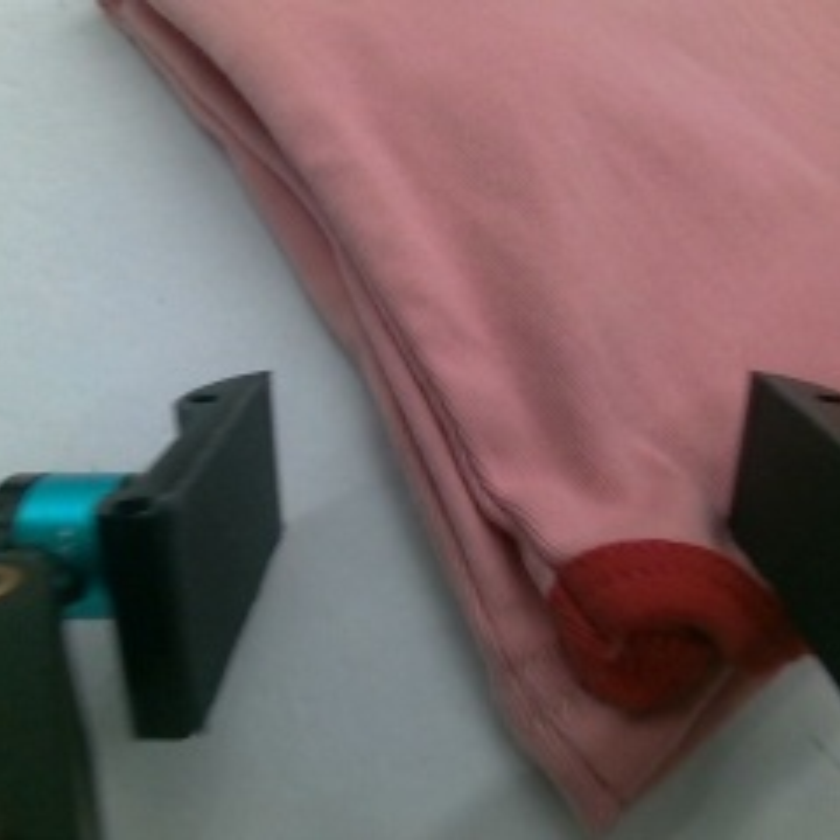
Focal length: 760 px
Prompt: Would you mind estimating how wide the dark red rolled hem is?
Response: 2.3 centimeters

